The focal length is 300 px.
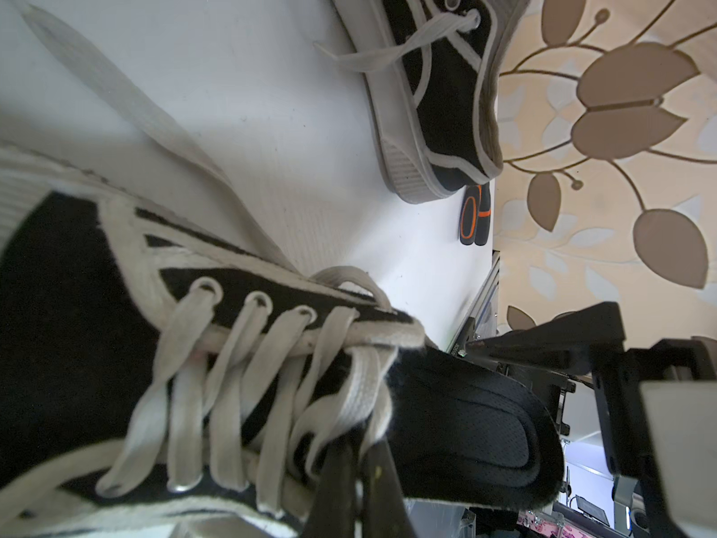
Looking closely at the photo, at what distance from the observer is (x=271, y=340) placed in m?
0.089

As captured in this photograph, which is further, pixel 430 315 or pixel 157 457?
pixel 430 315

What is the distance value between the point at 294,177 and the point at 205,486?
0.133m

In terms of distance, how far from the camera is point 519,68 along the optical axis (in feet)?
1.668

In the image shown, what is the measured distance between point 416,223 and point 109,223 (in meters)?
0.252

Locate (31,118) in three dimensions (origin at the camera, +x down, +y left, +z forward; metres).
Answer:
(-0.040, 0.093, 0.085)

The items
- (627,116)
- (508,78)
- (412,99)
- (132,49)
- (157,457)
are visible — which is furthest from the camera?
(508,78)

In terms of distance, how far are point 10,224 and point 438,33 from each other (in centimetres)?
17.7

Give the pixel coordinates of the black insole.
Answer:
(464, 427)

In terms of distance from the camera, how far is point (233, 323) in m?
0.089

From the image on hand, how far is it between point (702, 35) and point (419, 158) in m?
0.493

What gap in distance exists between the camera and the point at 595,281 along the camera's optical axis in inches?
23.10

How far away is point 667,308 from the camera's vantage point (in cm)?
53.9

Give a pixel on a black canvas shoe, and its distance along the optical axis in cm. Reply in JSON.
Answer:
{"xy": [70, 325], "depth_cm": 8.0}

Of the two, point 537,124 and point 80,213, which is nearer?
point 80,213

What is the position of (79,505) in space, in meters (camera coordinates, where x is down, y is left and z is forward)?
(0.058, 0.073, 0.078)

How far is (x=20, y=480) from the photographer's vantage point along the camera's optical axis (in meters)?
0.075

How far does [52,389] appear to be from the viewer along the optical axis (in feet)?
0.256

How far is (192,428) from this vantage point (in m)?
0.077
